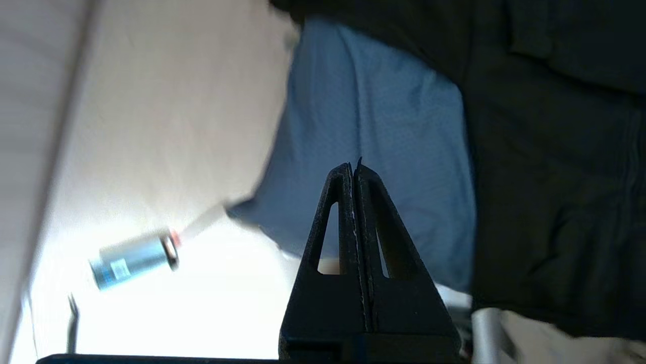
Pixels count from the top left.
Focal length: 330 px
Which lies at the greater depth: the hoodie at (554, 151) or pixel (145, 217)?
pixel (145, 217)
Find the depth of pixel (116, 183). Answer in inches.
42.2 inches
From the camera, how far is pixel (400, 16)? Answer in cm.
46.0 centimetres
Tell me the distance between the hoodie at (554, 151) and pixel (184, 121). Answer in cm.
100.8 centimetres
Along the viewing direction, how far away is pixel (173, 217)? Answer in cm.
107.6 centimetres
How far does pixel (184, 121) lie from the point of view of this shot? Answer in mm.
1070 millimetres
